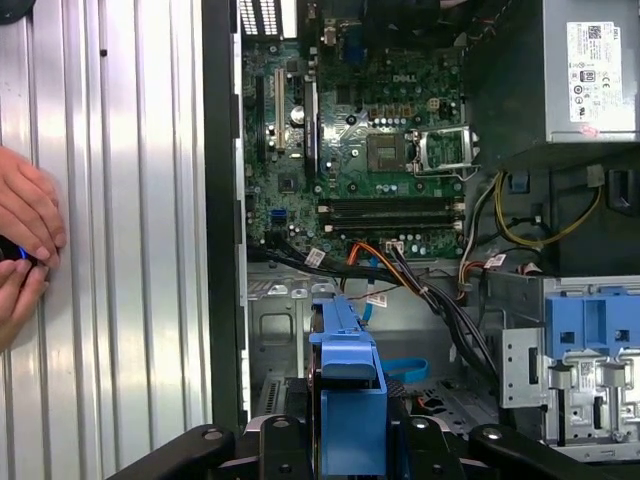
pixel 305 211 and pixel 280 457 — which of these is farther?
pixel 305 211

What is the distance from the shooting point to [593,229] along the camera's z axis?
38.1cm

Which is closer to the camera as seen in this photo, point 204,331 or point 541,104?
point 541,104

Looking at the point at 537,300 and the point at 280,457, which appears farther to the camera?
the point at 537,300

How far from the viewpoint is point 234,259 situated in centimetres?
28.1

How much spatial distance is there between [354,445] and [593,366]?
0.276 metres

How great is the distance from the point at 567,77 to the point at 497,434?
306 millimetres

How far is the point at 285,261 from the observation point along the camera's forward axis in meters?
0.389

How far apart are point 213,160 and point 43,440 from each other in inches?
15.96

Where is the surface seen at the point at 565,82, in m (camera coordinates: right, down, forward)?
(0.193, -0.128, 0.306)

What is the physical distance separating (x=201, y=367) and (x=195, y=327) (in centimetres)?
4.7

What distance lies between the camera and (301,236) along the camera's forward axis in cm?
43.8

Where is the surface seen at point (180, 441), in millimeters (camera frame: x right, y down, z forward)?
(-35, 50, 101)

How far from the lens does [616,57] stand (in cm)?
30.6

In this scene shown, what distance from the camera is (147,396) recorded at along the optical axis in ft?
1.483

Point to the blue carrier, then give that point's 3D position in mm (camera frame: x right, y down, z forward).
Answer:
[345, 395], at (8, 46, 121)

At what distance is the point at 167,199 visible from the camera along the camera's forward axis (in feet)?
1.483

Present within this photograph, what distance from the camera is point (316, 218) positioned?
0.440m
